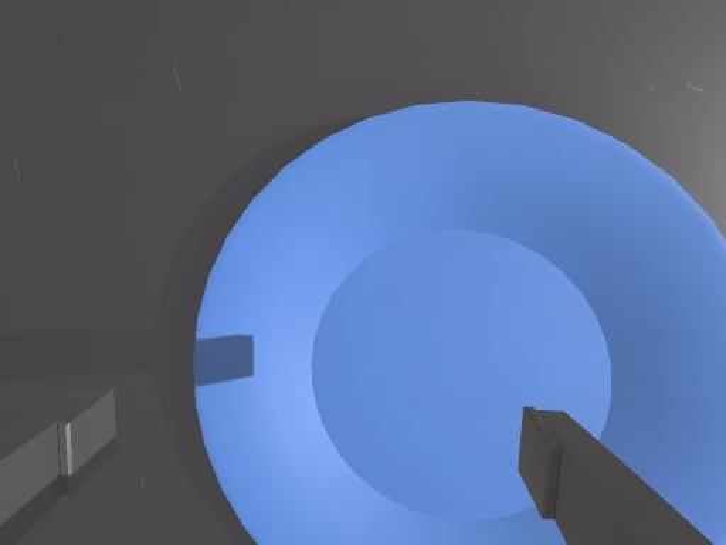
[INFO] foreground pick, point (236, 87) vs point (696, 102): point (696, 102)
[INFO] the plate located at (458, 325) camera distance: 18.7 cm
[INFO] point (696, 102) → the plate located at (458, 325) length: 10.2 cm
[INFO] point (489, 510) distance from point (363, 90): 15.4 cm
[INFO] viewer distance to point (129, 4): 20.8 cm
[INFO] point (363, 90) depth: 19.1 cm
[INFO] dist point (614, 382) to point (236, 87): 16.8 cm
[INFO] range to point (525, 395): 18.4 cm
